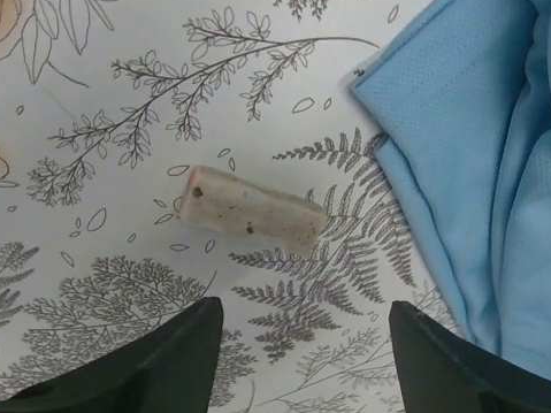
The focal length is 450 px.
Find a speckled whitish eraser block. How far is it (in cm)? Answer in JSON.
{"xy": [222, 203], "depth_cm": 16.4}
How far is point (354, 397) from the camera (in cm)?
26.5
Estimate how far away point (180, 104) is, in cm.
15.3
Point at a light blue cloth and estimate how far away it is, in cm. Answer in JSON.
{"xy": [527, 100], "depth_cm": 16.4}
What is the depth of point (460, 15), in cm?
15.4
